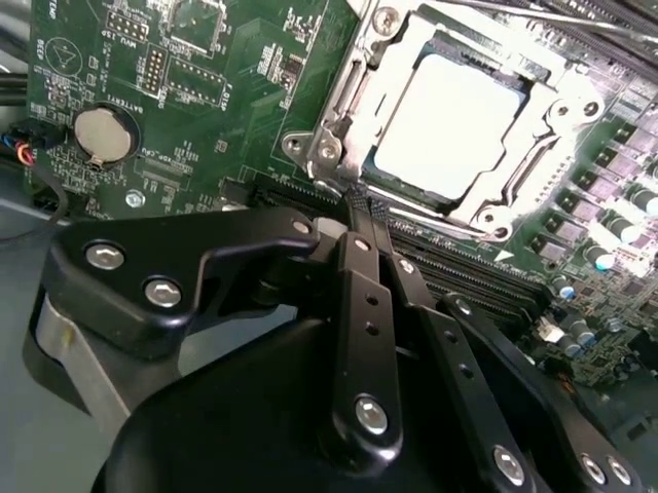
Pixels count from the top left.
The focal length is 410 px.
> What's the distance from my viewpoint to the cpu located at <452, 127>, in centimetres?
14.3 cm
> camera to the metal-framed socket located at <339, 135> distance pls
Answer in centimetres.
14.8 cm
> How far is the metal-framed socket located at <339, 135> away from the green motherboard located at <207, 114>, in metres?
0.049 m
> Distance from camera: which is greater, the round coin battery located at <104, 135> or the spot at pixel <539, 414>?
The round coin battery located at <104, 135>
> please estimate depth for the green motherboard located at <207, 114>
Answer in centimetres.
14.9 cm
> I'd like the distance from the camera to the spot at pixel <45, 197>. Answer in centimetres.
15.7 cm
